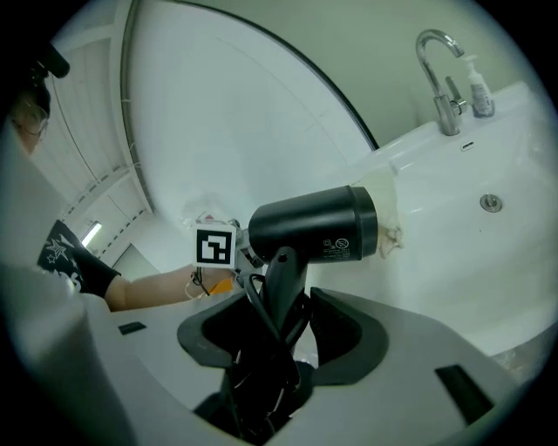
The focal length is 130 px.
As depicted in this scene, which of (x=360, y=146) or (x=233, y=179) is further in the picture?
(x=233, y=179)

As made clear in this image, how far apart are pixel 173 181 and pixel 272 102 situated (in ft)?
4.240

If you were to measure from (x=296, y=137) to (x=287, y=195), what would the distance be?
0.283 metres

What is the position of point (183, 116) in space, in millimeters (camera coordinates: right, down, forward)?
(-562, -624, 533)

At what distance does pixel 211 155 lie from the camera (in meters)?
0.675

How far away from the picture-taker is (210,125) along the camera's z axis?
0.530m

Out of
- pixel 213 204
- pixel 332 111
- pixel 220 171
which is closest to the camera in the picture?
pixel 332 111

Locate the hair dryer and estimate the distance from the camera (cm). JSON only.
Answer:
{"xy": [314, 229], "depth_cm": 10.9}

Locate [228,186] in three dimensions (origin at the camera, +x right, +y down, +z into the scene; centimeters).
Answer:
(-33.4, -23.8, 80.6)

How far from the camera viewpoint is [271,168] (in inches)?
22.84

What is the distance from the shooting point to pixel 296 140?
445mm

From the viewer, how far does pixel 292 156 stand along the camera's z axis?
497mm

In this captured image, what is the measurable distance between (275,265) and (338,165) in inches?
18.55

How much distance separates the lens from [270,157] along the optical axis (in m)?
0.540

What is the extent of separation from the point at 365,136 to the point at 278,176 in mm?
389

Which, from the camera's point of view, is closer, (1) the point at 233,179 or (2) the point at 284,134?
(2) the point at 284,134

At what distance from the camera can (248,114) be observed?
434 millimetres

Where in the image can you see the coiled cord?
(259, 306)

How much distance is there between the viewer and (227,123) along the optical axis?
492 millimetres
